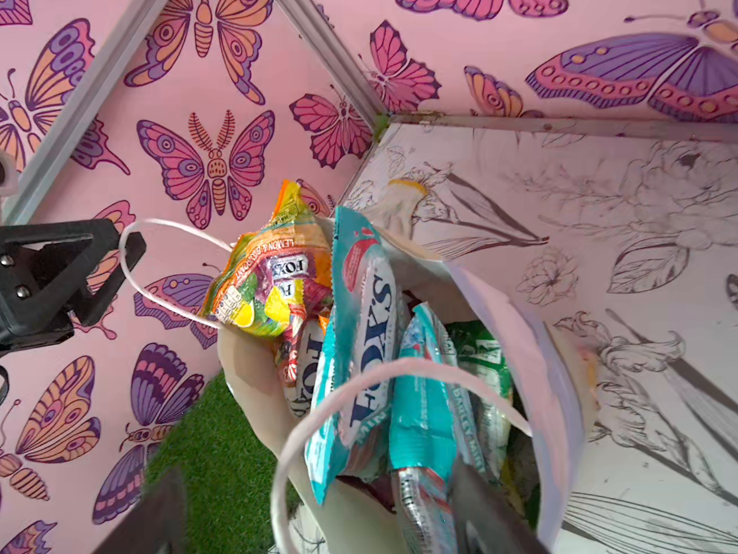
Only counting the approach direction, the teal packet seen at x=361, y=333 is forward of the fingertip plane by 10.0 cm.
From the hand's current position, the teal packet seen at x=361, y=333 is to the right.
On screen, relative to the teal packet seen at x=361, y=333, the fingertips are lower.
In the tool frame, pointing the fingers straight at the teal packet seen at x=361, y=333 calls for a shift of 2.6 cm right and 2.7 cm down.
